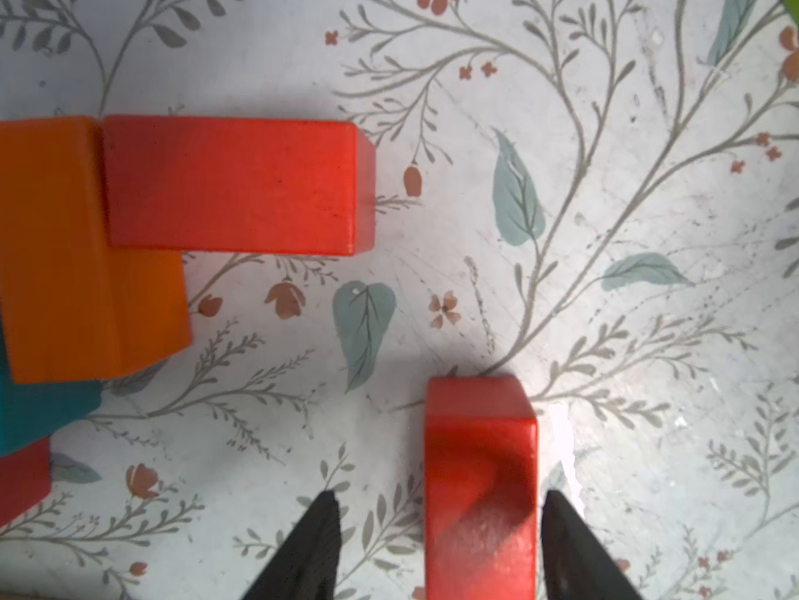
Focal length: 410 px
**Question:** State the gripper-frame displacement from the fingertips to the red brick @ column 478, row 485.
**Answer:** The move that takes the tool tip to the red brick @ column 478, row 485, in its own frame, is 1.0 centimetres to the right, 0.1 centimetres up and 0.5 centimetres forward.

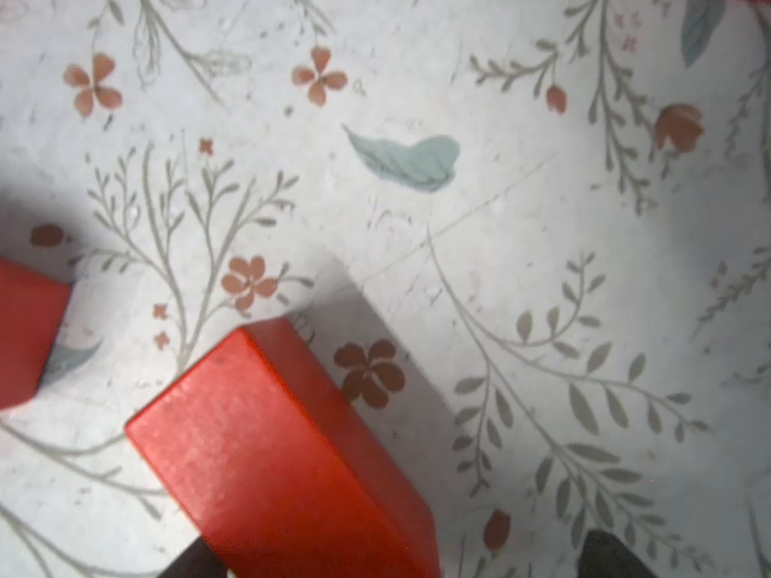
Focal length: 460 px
**Question:** State the gripper-frame displacement from the fingertips to the red brick @ column 282, row 493.
**Answer:** The move that takes the tool tip to the red brick @ column 282, row 493, in its own frame, is 2.3 centimetres to the left, 2.2 centimetres up and 0.3 centimetres back.

